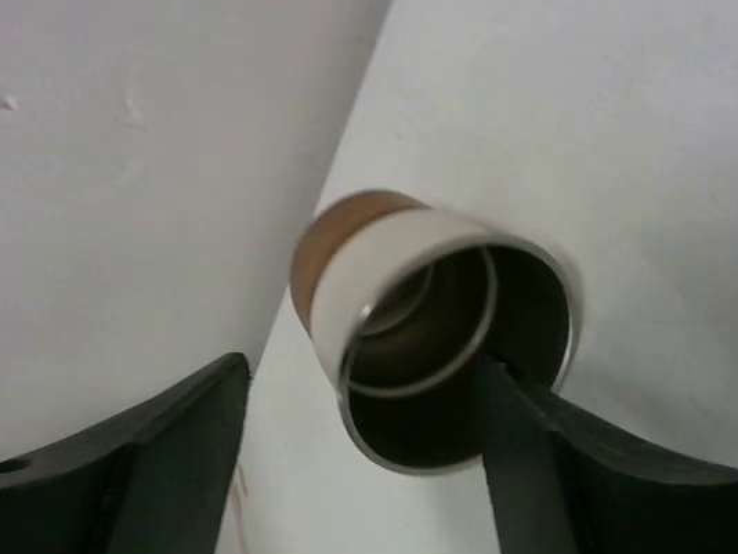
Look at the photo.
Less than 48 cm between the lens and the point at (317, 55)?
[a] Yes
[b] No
a
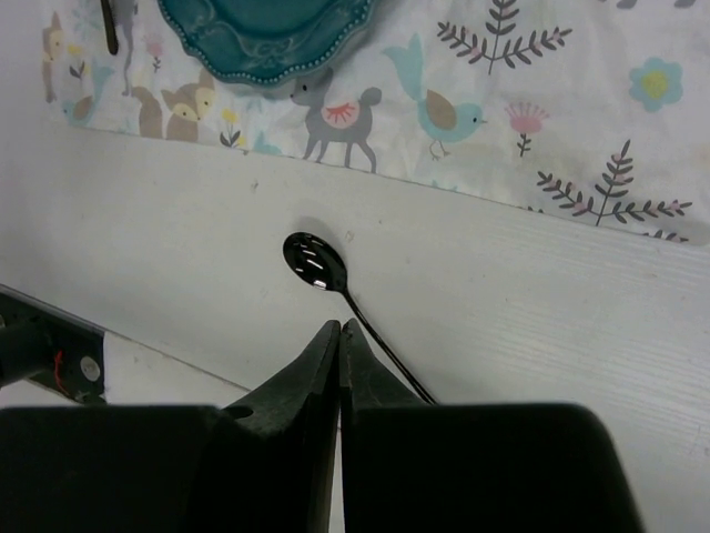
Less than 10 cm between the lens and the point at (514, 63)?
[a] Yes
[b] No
b
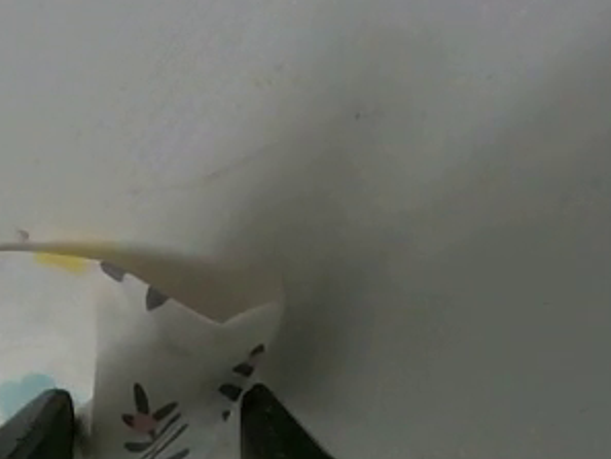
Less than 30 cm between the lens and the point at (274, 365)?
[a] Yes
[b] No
a
